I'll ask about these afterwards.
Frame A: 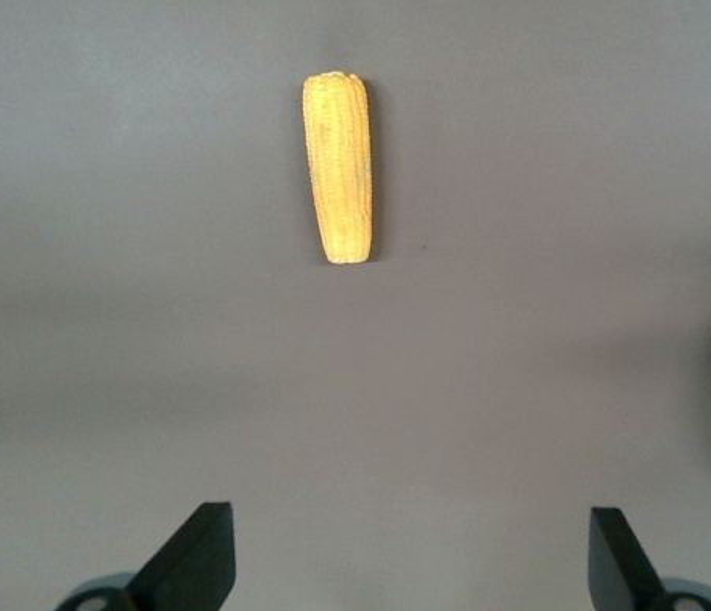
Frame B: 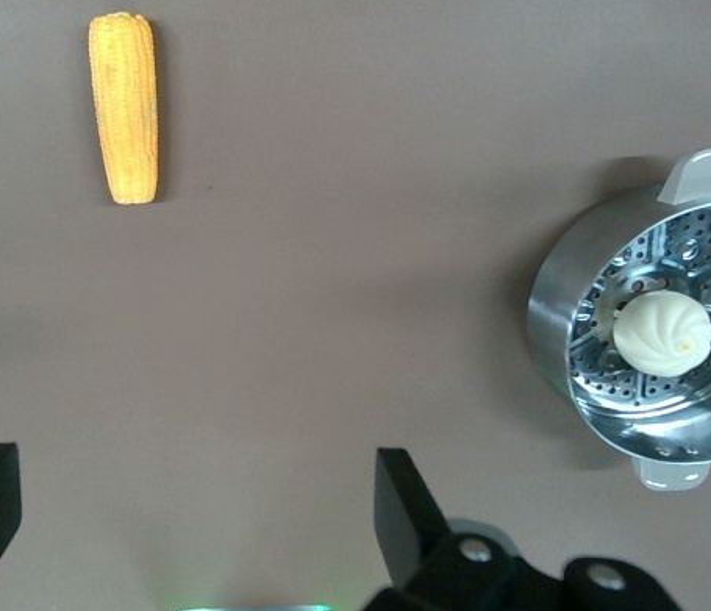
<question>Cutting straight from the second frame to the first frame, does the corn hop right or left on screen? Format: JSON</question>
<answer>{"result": "right"}</answer>
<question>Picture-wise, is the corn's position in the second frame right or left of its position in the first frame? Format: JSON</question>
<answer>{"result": "left"}</answer>
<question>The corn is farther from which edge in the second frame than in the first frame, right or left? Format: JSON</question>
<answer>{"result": "right"}</answer>
